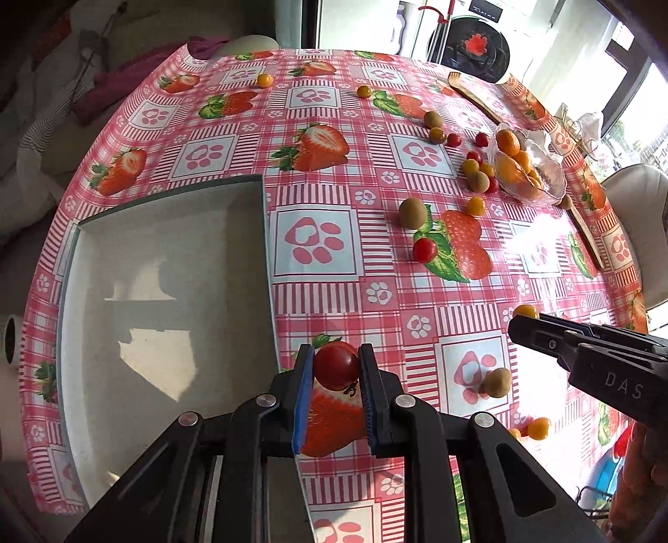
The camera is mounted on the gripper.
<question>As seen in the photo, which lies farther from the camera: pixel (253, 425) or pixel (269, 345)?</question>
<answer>Pixel (269, 345)</answer>
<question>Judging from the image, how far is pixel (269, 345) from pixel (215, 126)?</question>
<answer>About 11.1 inches</answer>
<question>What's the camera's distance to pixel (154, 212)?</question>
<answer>About 7.2 inches</answer>
